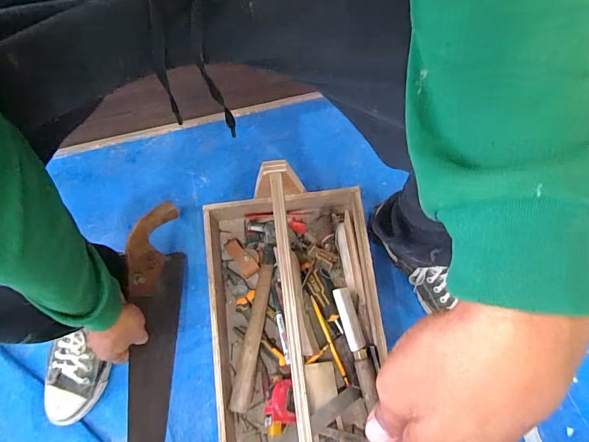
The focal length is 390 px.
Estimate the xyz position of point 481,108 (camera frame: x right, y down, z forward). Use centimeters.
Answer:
(9.5, -5.7, 19.8)

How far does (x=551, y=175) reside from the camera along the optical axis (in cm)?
16.7

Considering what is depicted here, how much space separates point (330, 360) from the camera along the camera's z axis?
0.650 meters

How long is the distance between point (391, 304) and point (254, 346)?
25.1cm

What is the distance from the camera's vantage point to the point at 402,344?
20.9cm

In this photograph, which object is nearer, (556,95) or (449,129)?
(556,95)

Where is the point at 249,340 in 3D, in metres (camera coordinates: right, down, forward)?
(-0.073, 0.194, 0.630)

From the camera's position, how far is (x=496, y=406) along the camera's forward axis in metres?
0.178

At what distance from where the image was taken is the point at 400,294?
0.695 metres

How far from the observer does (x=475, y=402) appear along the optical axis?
17.8 cm

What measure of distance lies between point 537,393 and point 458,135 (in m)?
0.126

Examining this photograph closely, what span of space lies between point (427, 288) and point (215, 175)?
0.442 metres

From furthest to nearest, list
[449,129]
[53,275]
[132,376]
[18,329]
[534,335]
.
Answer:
1. [132,376]
2. [18,329]
3. [53,275]
4. [449,129]
5. [534,335]

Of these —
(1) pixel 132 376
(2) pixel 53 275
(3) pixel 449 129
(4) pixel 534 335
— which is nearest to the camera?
(4) pixel 534 335

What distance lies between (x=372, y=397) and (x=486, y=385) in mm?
481

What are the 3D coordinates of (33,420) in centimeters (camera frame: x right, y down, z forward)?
(-42.9, 32.9, 64.4)

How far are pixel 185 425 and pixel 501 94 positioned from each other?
658 mm

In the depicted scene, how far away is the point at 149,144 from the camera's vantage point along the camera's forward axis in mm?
783

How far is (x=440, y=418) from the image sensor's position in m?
0.187

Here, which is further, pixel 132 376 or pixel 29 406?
pixel 29 406

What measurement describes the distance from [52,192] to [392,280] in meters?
0.549

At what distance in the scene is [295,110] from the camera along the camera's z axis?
2.592 ft

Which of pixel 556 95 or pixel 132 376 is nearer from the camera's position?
pixel 556 95
